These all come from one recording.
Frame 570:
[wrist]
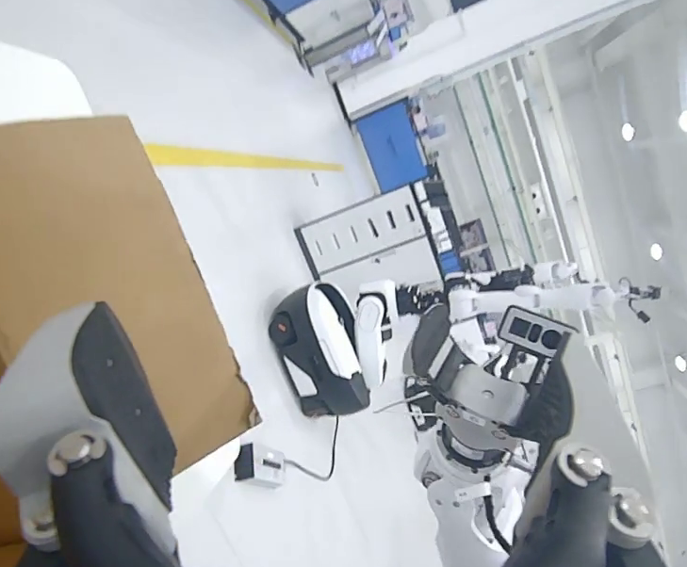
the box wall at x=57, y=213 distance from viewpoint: 0.25 metres
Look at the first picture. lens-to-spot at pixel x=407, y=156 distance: 6.32 metres
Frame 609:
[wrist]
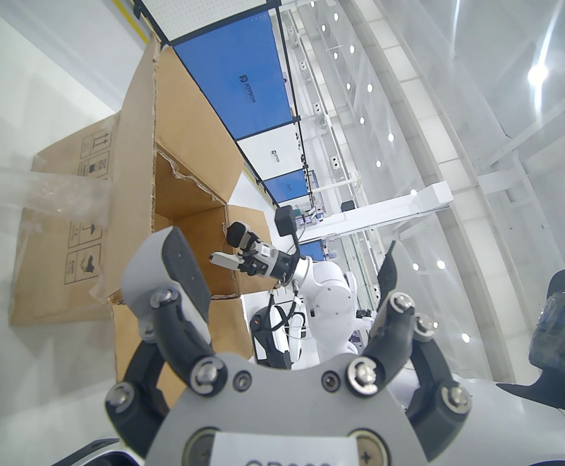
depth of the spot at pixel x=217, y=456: 0.04 metres
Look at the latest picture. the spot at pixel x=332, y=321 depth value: 0.42 metres
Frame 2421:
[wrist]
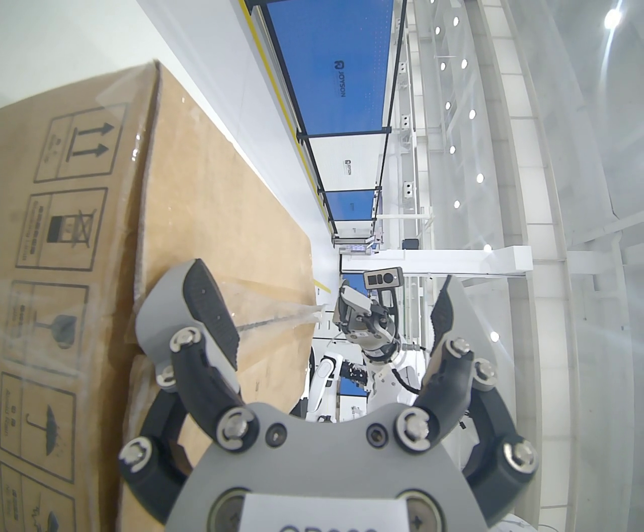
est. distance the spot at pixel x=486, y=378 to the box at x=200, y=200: 0.15 metres
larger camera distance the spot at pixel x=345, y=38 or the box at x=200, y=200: the spot at pixel x=345, y=38
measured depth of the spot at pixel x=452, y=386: 0.07 metres
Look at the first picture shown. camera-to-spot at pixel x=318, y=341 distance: 2.18 metres
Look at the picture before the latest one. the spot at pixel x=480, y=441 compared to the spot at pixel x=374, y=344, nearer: the spot at pixel x=374, y=344
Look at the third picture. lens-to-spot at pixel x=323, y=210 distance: 4.69 metres
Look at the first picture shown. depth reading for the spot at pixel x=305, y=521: 2.05 metres
